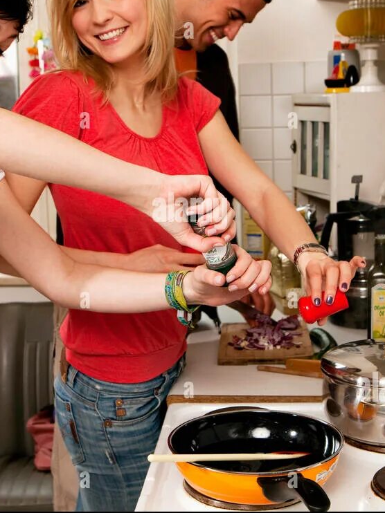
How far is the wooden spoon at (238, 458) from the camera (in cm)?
102.3
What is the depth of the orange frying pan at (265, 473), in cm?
109.5
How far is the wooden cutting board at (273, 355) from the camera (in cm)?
163.4
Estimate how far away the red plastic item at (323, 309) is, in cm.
123.8
